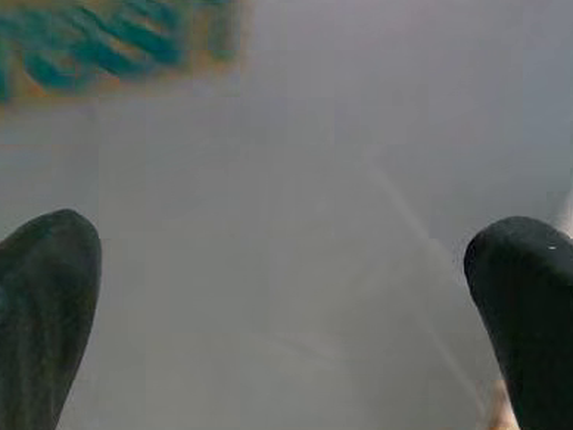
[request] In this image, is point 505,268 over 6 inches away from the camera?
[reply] No
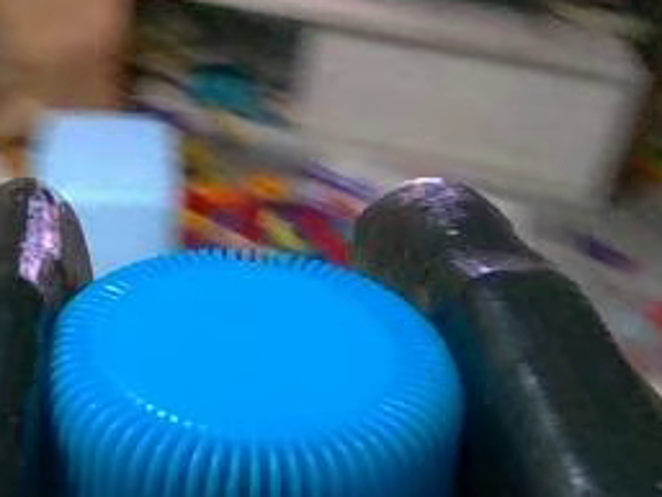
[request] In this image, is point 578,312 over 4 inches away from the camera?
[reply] No
